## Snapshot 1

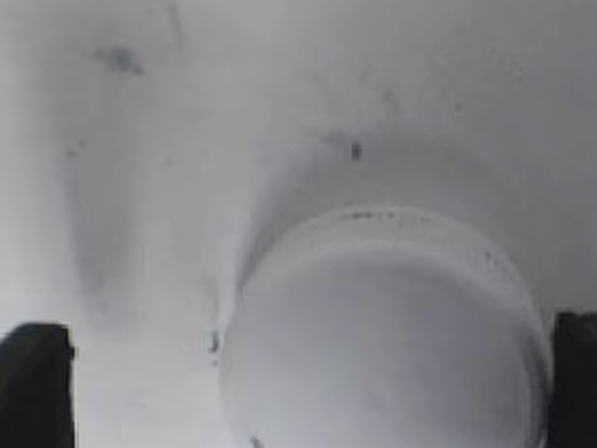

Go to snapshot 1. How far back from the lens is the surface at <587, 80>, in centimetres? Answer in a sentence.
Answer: Looking through the camera, the surface at <587, 80> is about 11.7 centimetres away.
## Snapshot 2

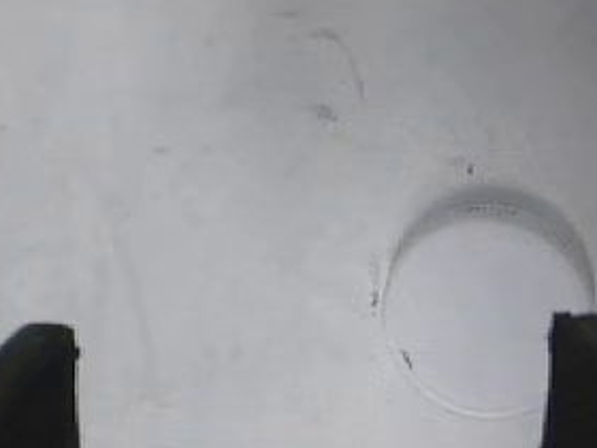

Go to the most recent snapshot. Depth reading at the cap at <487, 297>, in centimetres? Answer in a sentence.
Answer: From where the picture was taken, the cap at <487, 297> is about 20.2 centimetres away.
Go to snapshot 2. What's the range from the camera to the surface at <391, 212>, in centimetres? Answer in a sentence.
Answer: In camera coordinates, the surface at <391, 212> has a depth of 20.3 centimetres.
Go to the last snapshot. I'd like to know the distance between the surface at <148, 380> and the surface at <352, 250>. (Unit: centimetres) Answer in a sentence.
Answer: The distance from the surface at <148, 380> to the surface at <352, 250> is 5.3 centimetres.
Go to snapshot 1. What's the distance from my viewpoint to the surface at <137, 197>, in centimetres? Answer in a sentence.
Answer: As far as I can tell, the surface at <137, 197> is 13.1 centimetres from the camera.
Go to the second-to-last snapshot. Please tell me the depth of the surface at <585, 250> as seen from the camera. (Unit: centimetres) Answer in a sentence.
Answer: Relative to the camera, the surface at <585, 250> sits at a depth of 12.4 centimetres.
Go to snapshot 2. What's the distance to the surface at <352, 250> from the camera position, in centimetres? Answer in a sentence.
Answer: Relative to the camera, the surface at <352, 250> sits at a depth of 20.6 centimetres.
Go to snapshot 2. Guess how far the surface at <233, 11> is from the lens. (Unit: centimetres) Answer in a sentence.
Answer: The surface at <233, 11> appears at a camera distance of 20.0 centimetres.
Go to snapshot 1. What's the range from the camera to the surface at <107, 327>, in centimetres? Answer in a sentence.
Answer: As far as I can tell, the surface at <107, 327> is 13.9 centimetres from the camera.
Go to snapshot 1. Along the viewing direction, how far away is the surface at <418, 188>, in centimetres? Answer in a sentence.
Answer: In camera coordinates, the surface at <418, 188> has a depth of 12.5 centimetres.
